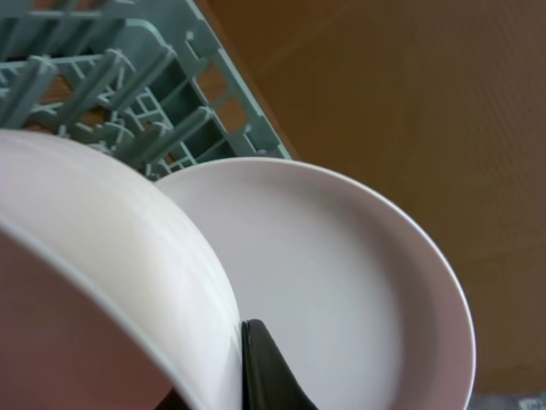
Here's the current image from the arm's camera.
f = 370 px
The surface at [321, 246] sits 7 in from the camera.
The surface at [527, 123] lies at roughly 17 in from the camera.
The z-distance from the camera to the surface at [341, 208] is 6 in.
The estimated distance from the surface at [527, 123] to the surface at [158, 312] is 20 in.
The distance between the lens and the surface at [497, 181] is 19 in.
Looking through the camera, the surface at [423, 54] is about 18 in away.
Looking through the camera, the surface at [183, 314] is about 3 in away.
